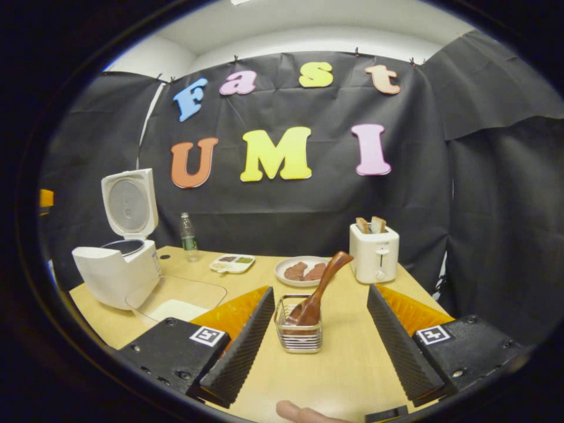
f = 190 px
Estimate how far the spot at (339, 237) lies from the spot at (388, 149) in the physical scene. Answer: 22.1 inches.
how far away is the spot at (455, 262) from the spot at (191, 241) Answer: 49.9 inches.
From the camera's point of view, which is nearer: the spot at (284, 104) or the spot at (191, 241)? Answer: The spot at (191, 241).
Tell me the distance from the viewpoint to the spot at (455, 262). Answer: 24.4 inches.
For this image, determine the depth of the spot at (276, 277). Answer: 23.9 inches.
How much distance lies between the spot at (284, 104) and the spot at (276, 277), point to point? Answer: 37.8 inches.
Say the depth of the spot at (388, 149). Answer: 30.7 inches.
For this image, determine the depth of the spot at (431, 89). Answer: 25.5 inches.
